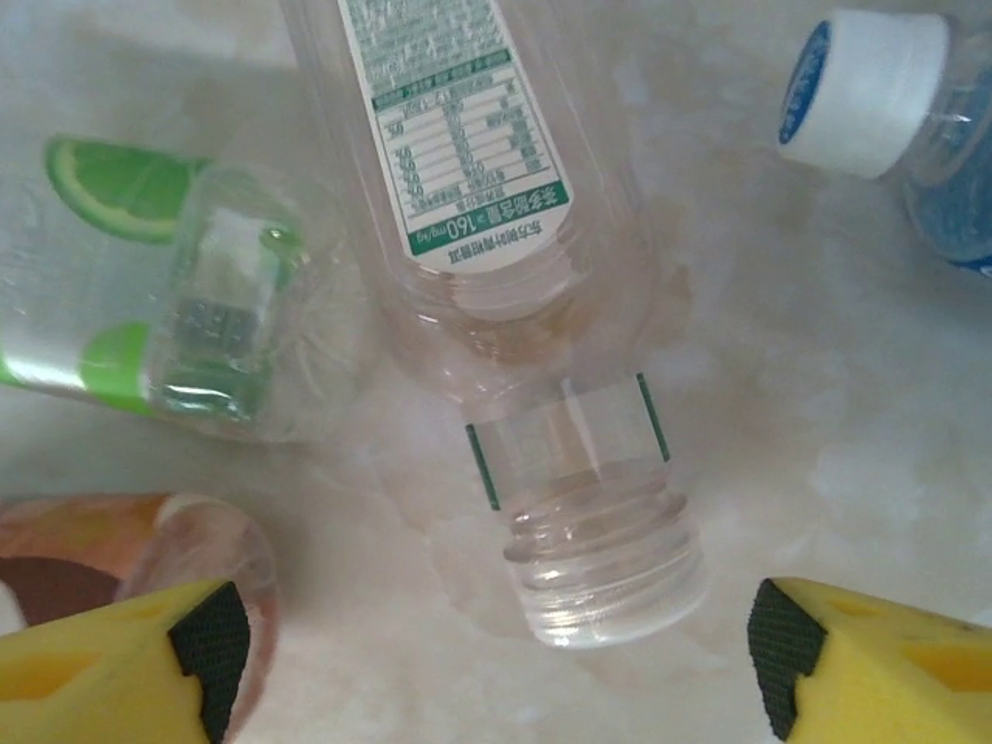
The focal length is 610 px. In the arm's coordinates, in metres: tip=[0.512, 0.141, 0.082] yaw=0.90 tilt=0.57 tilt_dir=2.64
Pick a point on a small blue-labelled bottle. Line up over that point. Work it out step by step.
Small blue-labelled bottle: pixel (890, 89)
Spot straight below the gripper: (514, 572)
Offset right in the image ≈ 0.073 m
Offset up in the image ≈ 0.092 m
Image right, in the arm's axes = (cos(yaw), sin(yaw)) = (cos(0.90), sin(0.90)) = (0.622, 0.783)
Image up, in the arm's axes = (-sin(yaw), cos(yaw)) = (-0.783, 0.622)
Move = offset right × image right + offset up × image up = 0.073 × (0.622, 0.783) + 0.092 × (-0.783, 0.622) = (-0.027, 0.114) m
Goal = tip + move = (0.512, 0.141) + (-0.027, 0.114) = (0.485, 0.255) m
Distance to move = √((-0.027)² + 0.114²) = 0.117 m
Already lined up (within 0.02 m)? 0.117 ≥ 0.02, so no
